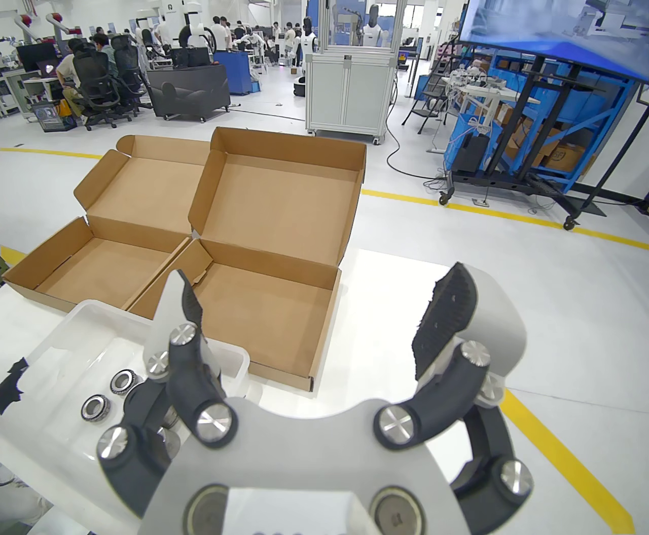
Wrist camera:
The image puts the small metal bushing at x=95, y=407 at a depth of 13 in.
